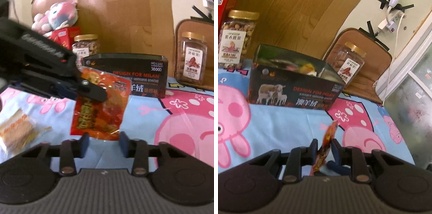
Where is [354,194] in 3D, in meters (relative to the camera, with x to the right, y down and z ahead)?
(0.014, 0.041, 0.046)

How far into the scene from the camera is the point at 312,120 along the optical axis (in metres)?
0.259

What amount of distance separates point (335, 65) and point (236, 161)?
405 mm

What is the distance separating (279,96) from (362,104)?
1.071 ft

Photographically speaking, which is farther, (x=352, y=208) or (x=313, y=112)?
(x=313, y=112)

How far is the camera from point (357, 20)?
386 mm

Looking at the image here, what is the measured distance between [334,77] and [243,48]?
0.818 ft

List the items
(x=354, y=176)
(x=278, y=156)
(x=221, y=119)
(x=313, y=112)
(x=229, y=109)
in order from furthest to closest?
(x=313, y=112)
(x=229, y=109)
(x=221, y=119)
(x=278, y=156)
(x=354, y=176)

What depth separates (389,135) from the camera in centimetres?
40.1

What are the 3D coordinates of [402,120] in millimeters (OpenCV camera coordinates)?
(419, 67, 562)

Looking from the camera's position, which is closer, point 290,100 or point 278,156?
point 278,156

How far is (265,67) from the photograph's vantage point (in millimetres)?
171

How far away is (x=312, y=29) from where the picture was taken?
1.235 feet

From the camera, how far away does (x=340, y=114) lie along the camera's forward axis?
0.329 metres

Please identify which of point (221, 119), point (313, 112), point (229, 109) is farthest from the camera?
point (313, 112)

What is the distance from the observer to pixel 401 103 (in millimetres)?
581

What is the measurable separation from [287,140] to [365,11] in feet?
1.714

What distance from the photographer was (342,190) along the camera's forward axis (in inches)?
1.93

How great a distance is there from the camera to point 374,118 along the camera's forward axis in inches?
16.83

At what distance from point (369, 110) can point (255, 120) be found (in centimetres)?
39.9

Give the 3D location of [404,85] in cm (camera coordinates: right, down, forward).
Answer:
(44.2, -12.7, 56.9)

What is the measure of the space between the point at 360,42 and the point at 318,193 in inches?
21.10
